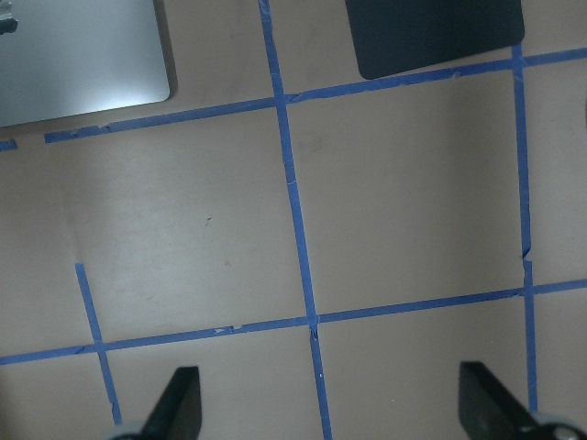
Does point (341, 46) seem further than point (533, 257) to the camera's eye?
No

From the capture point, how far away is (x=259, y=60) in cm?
42.9

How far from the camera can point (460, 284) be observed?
1.542 feet

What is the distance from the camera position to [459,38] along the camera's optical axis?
419 millimetres

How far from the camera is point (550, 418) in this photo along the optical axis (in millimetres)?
500

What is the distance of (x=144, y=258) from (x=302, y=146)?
0.698 feet

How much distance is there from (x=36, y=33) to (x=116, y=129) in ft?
0.393

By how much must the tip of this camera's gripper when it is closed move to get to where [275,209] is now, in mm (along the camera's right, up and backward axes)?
(-33, 69, -298)

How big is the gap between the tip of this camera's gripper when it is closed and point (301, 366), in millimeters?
351

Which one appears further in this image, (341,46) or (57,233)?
(57,233)

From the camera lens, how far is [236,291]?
1.566 feet

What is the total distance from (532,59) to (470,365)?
394mm

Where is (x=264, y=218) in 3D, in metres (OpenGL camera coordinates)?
(-0.033, 0.002, -0.460)

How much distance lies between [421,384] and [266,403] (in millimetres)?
183

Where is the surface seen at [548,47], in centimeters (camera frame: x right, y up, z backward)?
(25.1, 17.1, -42.0)

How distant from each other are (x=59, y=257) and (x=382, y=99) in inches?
15.34

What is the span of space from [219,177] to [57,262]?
0.209m

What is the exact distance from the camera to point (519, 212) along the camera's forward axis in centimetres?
45.3

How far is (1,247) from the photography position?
47.4cm

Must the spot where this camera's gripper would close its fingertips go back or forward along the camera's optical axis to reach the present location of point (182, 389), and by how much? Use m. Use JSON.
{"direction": "back", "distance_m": 0.031}

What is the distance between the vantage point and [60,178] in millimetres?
457

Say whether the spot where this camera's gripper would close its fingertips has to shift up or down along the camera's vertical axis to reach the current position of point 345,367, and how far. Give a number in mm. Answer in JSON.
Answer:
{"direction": "down", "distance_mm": 112}

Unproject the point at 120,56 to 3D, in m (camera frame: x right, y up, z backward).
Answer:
(-0.175, 0.164, -0.426)

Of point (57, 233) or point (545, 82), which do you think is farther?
point (57, 233)

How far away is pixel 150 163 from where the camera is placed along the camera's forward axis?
452 mm
